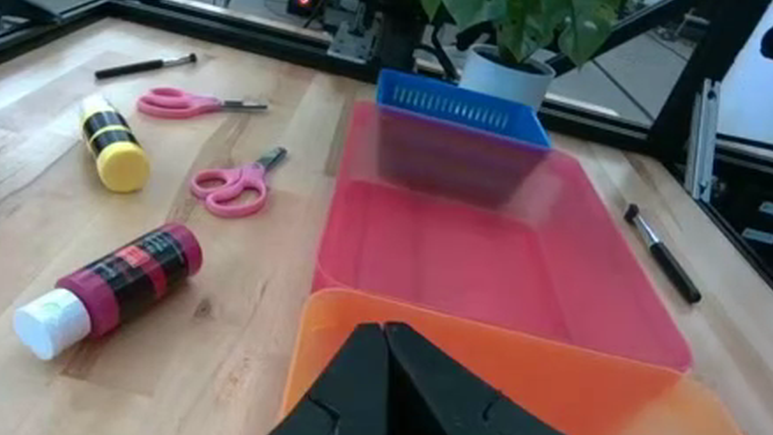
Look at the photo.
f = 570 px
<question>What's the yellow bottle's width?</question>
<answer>2.9 cm.</answer>
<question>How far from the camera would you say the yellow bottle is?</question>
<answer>38.5 cm.</answer>
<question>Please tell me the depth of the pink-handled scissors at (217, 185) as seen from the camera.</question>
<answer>43.2 cm.</answer>
